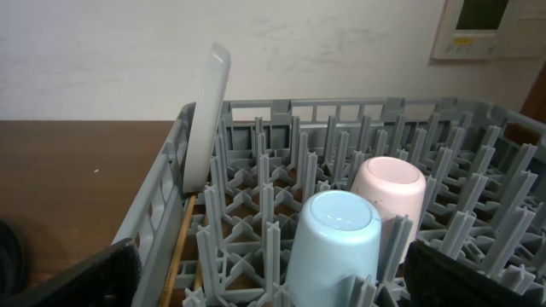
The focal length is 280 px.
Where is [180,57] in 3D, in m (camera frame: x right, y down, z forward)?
(-0.183, -0.194, 0.561)

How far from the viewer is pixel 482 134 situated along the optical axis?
0.451 m

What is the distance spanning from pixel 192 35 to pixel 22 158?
1.232 feet

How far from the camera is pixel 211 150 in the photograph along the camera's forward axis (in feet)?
0.897

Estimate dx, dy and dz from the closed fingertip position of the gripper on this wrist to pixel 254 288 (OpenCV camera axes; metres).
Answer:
(-0.015, 0.092, 0.162)

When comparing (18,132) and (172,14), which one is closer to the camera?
(172,14)

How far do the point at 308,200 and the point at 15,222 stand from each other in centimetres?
37.9

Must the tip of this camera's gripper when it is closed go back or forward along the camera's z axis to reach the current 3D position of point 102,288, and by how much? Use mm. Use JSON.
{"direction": "back", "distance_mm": 20}

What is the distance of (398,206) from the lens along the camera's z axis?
233mm

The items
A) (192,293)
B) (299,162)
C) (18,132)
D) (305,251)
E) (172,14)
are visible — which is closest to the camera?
(192,293)

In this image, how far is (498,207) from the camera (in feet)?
1.119

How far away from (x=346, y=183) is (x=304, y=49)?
30.1 cm

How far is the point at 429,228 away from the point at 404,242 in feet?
0.419

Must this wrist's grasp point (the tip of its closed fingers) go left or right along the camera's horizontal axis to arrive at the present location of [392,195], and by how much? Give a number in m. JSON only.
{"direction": "right", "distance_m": 0.102}

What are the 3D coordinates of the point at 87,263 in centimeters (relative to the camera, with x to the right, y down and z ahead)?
(-4.8, 2.9, 7.2)

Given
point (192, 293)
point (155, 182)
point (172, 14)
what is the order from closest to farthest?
point (192, 293) → point (155, 182) → point (172, 14)

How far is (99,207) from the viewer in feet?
1.216

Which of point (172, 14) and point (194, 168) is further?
point (172, 14)

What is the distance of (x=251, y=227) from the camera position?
0.311 metres

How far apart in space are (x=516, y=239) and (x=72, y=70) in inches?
29.63

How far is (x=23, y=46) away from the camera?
55.0cm

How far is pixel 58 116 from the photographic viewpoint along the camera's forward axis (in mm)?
622

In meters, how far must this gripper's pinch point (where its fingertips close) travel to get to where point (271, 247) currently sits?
0.133

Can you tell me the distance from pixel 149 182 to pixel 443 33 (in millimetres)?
588

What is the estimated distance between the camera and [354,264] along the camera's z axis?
184 millimetres

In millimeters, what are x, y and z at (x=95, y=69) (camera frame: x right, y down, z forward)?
(-366, -174, 572)

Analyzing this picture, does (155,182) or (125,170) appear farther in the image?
(125,170)
